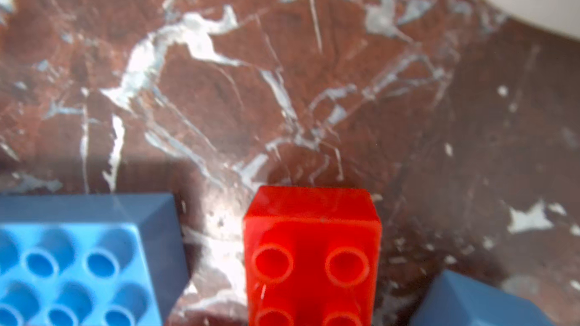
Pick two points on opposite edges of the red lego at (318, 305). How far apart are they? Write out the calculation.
Actual size ≈ 3.0 cm
Endpoints: (248, 305), (372, 305)
Size in the image = 372 - 248 = 124 px
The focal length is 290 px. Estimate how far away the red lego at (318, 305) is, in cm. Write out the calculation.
Distance from the camera = focal length × actual size / size in the image = 290 × 3.0 / 124 = 7.0 cm
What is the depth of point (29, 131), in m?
0.085
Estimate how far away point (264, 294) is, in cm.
6.9
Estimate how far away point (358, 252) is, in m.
0.063
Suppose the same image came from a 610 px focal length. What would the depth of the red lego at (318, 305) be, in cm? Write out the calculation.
Distance from the camera = focal length × actual size / size in the image = 610 × 3.0 / 124 = 14.8 cm
